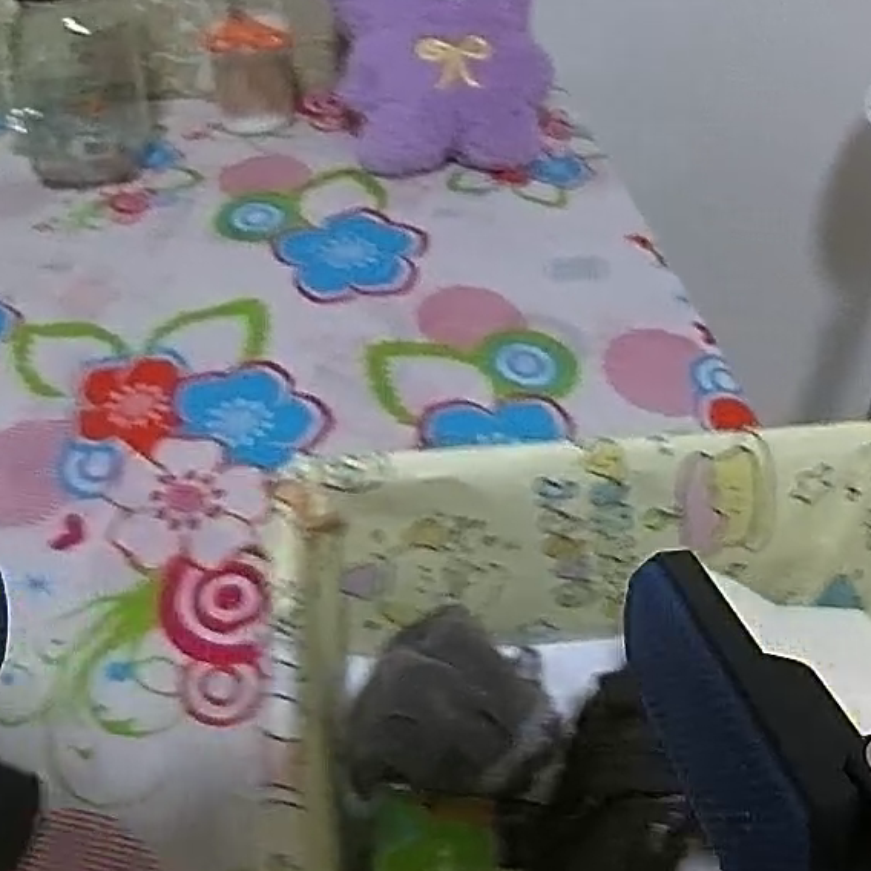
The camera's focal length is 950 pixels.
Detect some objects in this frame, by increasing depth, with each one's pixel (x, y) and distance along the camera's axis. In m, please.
1. gray cloth: [445, 710]; 0.232 m
2. glass jar: [250, 55]; 0.605 m

